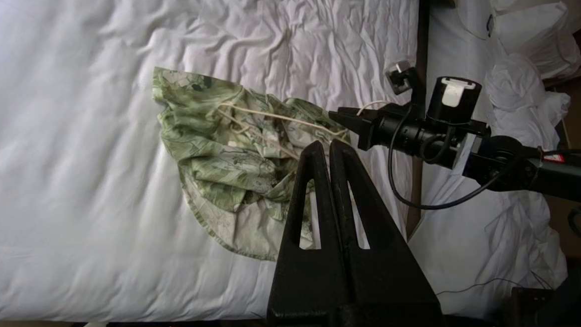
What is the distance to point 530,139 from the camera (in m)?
1.55

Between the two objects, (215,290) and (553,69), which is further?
(553,69)

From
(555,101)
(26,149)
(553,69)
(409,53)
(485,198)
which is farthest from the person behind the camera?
(553,69)

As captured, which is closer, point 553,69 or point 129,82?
point 129,82

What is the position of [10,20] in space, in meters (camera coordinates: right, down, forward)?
(-0.375, -0.192, 0.439)

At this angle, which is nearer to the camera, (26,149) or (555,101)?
(26,149)

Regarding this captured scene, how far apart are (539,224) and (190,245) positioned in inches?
73.50

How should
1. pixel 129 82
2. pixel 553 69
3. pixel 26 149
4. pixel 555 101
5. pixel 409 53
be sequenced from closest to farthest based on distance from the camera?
pixel 26 149
pixel 129 82
pixel 409 53
pixel 555 101
pixel 553 69

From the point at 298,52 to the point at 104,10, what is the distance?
0.43 meters

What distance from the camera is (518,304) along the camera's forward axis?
3.539 feet

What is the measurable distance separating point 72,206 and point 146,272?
14.9cm

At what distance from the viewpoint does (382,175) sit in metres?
0.94

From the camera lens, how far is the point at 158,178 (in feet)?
1.77

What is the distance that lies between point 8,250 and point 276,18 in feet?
2.17

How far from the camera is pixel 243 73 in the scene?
68.8 centimetres

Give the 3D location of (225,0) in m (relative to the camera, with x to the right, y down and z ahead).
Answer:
(-0.136, -0.342, 0.678)

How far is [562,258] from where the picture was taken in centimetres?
180.1

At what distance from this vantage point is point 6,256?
411mm

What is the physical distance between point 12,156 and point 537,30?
7.788 feet

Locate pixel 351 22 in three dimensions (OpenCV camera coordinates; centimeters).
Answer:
(18.2, -42.0, 95.4)

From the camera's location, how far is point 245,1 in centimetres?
71.0

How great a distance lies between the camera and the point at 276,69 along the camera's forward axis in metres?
0.74

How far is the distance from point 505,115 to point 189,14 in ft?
5.64
